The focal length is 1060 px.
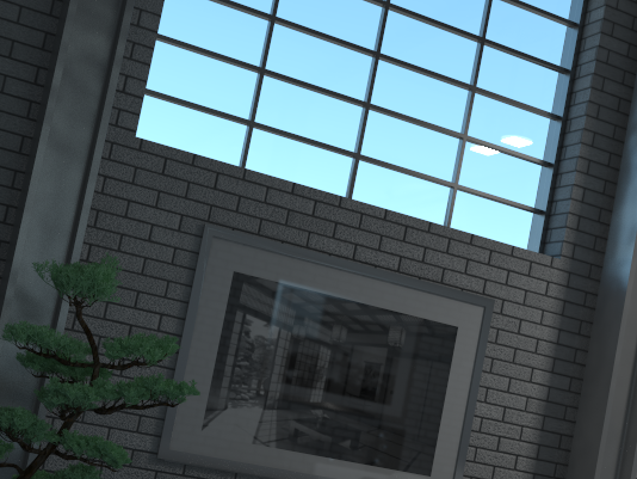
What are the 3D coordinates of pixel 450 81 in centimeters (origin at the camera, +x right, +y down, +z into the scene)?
(64, -77, 530)

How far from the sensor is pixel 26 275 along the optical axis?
13.1 feet

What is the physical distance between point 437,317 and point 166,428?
1.39 meters

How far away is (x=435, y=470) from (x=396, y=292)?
85 centimetres

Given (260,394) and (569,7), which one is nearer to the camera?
(260,394)

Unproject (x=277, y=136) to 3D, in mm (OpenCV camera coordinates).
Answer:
(-191, -468, 4904)

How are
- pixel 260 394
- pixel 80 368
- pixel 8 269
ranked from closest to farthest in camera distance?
1. pixel 80 368
2. pixel 8 269
3. pixel 260 394

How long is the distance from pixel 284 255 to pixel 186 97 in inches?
32.6

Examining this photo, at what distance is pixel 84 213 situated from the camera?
13.1 ft

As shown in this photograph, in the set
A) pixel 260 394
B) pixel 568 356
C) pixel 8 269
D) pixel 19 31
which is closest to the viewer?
pixel 8 269

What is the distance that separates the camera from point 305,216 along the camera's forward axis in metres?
4.72

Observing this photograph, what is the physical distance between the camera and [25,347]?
3.02 m

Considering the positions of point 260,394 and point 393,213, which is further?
point 393,213

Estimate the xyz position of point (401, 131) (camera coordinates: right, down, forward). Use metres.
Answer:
(0.40, -0.51, 5.18)

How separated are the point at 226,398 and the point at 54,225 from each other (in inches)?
41.7

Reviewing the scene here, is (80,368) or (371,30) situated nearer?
(80,368)

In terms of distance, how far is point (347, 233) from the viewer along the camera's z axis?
4803 millimetres

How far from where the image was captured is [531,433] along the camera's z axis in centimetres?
514

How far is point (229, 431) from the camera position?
4479 millimetres

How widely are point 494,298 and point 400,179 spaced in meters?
0.73

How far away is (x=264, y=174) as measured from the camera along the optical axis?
4.65 meters

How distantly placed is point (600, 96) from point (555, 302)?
1073 mm

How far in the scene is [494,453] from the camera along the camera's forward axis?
5.05 m
